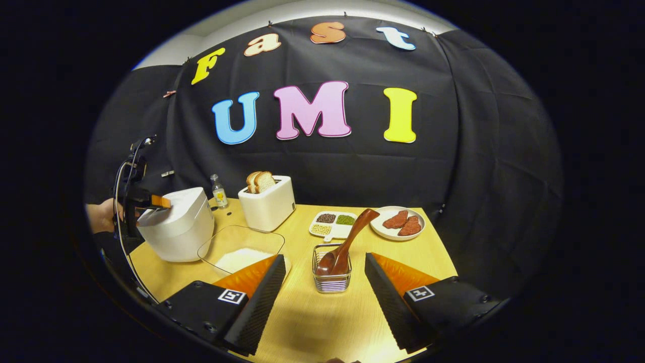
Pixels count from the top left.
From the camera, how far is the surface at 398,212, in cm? 59.3 centimetres from the camera.
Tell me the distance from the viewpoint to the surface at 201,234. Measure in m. It's 0.373 metres away.
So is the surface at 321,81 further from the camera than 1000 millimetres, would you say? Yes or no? No.
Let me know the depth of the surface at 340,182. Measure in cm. It's roughly 78.5 centimetres from the lens.
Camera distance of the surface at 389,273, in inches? It's 3.8 inches away.
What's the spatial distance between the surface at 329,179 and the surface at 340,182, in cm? Looks like 6.0 centimetres.
